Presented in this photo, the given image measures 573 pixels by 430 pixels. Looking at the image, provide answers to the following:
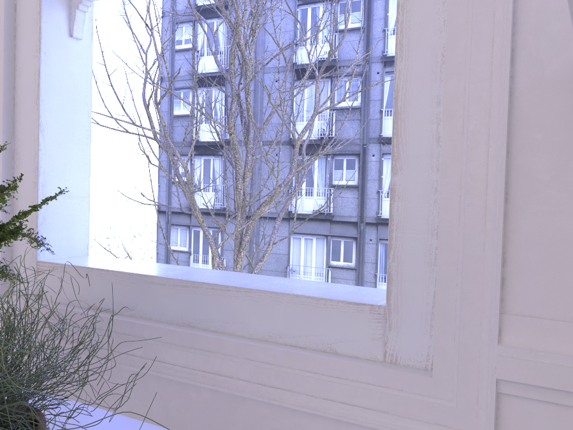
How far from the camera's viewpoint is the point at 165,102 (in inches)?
223

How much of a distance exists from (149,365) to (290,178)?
6.30ft

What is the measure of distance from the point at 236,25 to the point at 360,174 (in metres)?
2.13

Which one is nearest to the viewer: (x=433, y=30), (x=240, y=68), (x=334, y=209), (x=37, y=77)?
(x=433, y=30)

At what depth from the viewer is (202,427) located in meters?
1.26

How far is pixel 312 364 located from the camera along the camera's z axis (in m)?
1.12

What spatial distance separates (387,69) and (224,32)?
1684mm

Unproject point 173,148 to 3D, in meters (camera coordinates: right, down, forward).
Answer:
(-0.57, -0.33, 2.83)

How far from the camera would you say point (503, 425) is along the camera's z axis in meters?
0.94

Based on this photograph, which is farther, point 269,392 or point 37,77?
point 37,77

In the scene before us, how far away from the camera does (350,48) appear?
466 centimetres

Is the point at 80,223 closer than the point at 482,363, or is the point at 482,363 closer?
the point at 482,363

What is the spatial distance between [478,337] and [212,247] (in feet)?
7.52

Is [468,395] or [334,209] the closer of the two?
[468,395]

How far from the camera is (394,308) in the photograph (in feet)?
3.52

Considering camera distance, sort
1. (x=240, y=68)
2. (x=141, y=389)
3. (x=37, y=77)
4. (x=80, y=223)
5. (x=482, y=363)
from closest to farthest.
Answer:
1. (x=482, y=363)
2. (x=141, y=389)
3. (x=37, y=77)
4. (x=80, y=223)
5. (x=240, y=68)

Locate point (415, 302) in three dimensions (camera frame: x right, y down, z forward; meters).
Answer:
(0.24, 0.16, 1.05)

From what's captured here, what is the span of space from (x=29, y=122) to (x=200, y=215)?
153cm

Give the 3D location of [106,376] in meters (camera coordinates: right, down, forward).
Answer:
(-0.44, 0.40, 1.41)

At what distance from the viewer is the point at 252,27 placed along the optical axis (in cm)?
300

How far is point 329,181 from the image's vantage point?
4783 millimetres

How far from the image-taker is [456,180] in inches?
38.4

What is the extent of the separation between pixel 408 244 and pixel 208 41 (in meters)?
2.71
